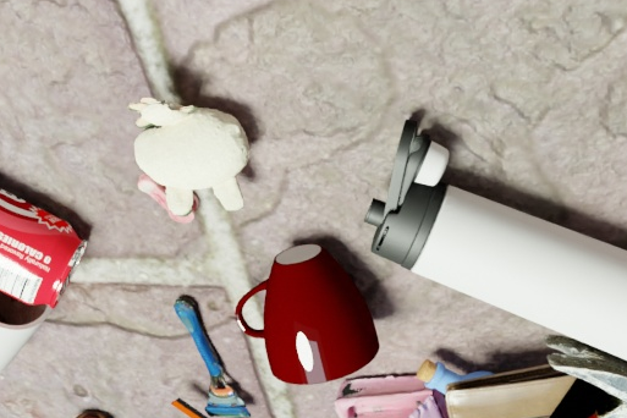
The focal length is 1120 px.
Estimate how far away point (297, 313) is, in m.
0.82
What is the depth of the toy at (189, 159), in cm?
79.2
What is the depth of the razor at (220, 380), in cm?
98.6
